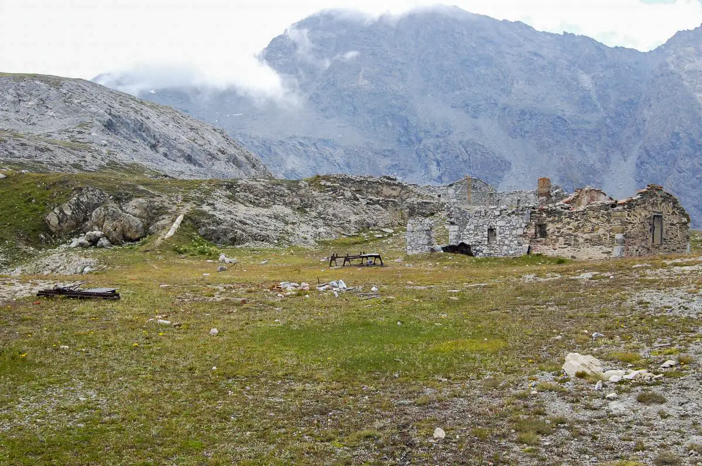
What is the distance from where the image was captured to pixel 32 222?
156ft

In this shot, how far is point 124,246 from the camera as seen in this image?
4688cm

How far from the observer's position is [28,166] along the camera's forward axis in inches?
2859

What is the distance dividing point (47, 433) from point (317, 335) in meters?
9.90

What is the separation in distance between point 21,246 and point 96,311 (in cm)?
2839

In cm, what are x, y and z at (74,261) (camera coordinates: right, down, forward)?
(-2188, 222, 3928)

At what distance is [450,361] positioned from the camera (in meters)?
15.3

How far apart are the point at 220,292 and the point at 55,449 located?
17184 mm

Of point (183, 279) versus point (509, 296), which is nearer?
point (509, 296)

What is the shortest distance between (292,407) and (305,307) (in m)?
11.3

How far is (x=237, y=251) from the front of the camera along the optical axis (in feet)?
160

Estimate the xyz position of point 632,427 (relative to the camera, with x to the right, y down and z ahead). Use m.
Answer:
(5.42, 3.75, 9.58)

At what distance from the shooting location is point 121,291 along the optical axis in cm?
2598

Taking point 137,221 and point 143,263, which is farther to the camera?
point 137,221

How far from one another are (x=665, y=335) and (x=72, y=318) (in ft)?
69.7

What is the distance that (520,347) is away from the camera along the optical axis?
1603cm

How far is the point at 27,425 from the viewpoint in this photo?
1084 cm

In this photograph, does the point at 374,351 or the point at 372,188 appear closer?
the point at 374,351

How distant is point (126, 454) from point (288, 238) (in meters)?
47.0

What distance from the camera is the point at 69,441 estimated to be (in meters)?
10.2

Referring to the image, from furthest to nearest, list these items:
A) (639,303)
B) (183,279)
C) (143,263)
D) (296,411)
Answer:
(143,263) → (183,279) → (639,303) → (296,411)

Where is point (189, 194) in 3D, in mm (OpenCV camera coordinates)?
(-19130, -4583, 59031)

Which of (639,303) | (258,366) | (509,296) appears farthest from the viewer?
(509,296)
